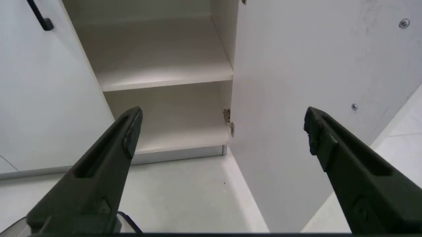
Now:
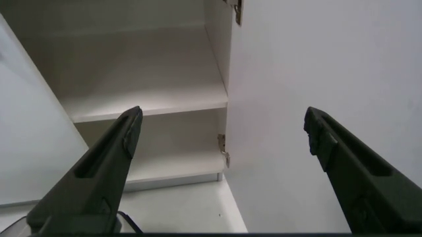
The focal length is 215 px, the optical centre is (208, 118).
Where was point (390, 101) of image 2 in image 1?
[341, 28]
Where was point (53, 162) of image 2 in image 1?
[82, 129]
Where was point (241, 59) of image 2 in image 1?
[245, 32]
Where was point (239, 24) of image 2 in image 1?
[244, 3]
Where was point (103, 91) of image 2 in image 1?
[126, 67]
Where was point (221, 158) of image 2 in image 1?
[226, 131]
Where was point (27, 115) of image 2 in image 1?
[67, 82]
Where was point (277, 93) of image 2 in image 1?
[274, 50]
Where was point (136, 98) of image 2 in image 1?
[154, 72]
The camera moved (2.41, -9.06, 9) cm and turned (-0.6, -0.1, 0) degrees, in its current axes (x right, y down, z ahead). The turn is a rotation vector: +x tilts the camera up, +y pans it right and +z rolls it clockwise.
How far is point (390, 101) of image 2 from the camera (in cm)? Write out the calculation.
Same point in image 1: (341, 28)
Lens distortion: small
Without the rotation = (341, 28) rotated by (0.6, 0.1, 0) degrees = (342, 25)
Disparity in y = 25 - 101 = -76 px
Pixels from centre = 25 - 118 = -93 px
Depth = (focal length × move down - pixels from centre × move ahead) / disparity = (215 × (-9.06) - (-93) × 9) / (-76) = (-1947.9 - (-837)) / (-76) = -1110.9 / (-76) = 14.6 cm
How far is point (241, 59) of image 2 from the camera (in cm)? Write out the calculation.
Same point in image 1: (245, 32)
Lens distortion: small
Without the rotation = (245, 32) rotated by (0.6, 0.1, 0) degrees = (246, 29)
Disparity in y = 29 - 59 = -30 px
Pixels from centre = 29 - 118 = -89 px
Depth = (focal length × move down - pixels from centre × move ahead) / disparity = (215 × (-9.06) - (-89) × 9) / (-30) = (-1947.9 - (-801)) / (-30) = -1146.9 / (-30) = 38.2 cm
